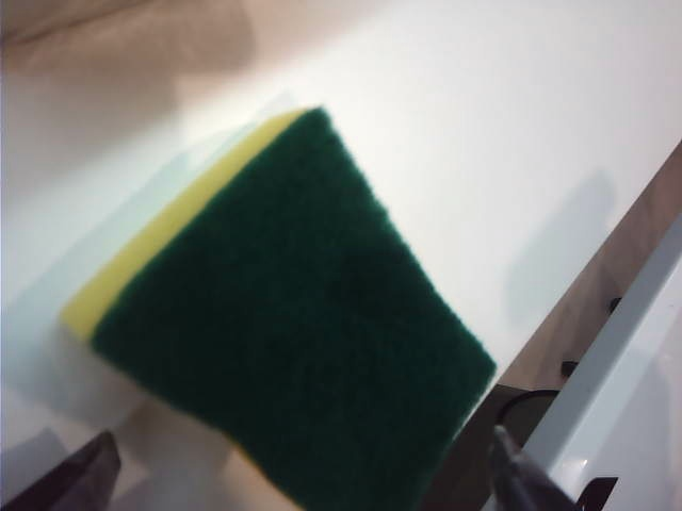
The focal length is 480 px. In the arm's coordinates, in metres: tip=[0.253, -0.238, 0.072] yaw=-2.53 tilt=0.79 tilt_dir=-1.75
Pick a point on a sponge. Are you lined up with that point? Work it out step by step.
Sponge: at (289, 341)
Going straight down, the gripper lands at: (266, 427)
Offset right in the picture ≈ 0.004 m
Offset up in the picture ≈ 0.019 m
Picture right, in the arm's axes = (cos(yaw), sin(yaw)) = (cos(-2.53), sin(-2.53)) = (-0.819, -0.574)
Picture up, in the arm's axes = (-sin(yaw), cos(yaw)) = (0.574, -0.819)
Move = offset right × picture right + offset up × picture up = 0.004 × (-0.819, -0.574) + 0.019 × (0.574, -0.819) = (0.008, -0.018) m
New position = tip + move = (0.253, -0.238) + (0.008, -0.018) = (0.261, -0.256) m
Length of the move = √(0.008² + (-0.018)²) = 0.01970 m
Lined up (within 0.02 m)? 0.01970 < 0.02, so yes
